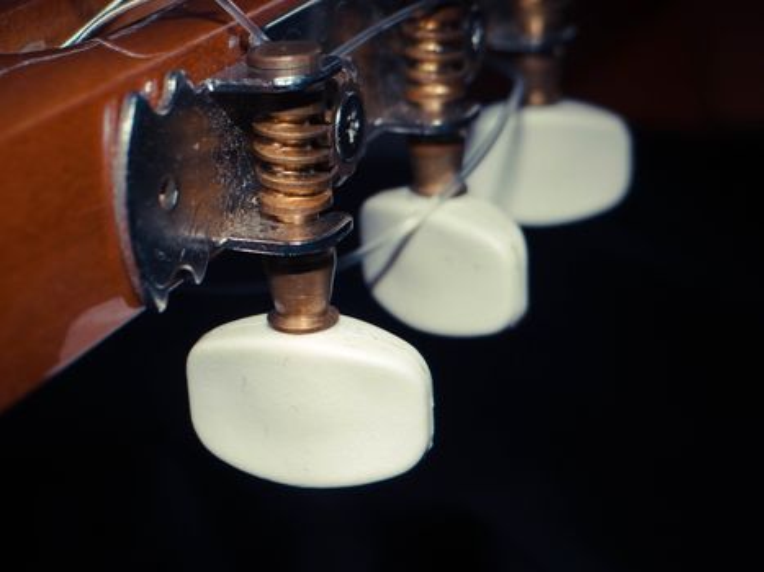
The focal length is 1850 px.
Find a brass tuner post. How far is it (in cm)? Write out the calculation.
Position in the image: (303, 175)
Edges: (303, 41), (303, 332)
Apparent size = 332 - 41 = 291 px
True size: about 2.4 cm
Distance = focal length * true size / apparent size = 1850 * 2.4 / 291 = 15.3 cm
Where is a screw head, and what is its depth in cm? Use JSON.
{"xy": [349, 128], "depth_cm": 15.5}
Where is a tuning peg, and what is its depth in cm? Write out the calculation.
Position in the image: (305, 345)
Edges: (295, 41), (318, 486)
Apparent size = sqrt((318 - 295)^2 + (486 - 41)^2) = 446 px
True size: about 3.7 cm
Distance = focal length * true size / apparent size = 1850 * 3.7 / 446 = 15.3 cm
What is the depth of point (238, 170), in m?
0.151
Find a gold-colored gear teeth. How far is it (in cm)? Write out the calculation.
Position in the image: (295, 160)
Edges: (293, 221), (310, 93)
Apparent size = sqrt((310 - 293)^2 + (221 - 93)^2) = 129 px
True size: about 1.0 cm
Distance = focal length * true size / apparent size = 1850 * 1.0 / 129 = 14.3 cm
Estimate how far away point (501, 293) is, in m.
0.178
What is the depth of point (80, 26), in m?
0.160
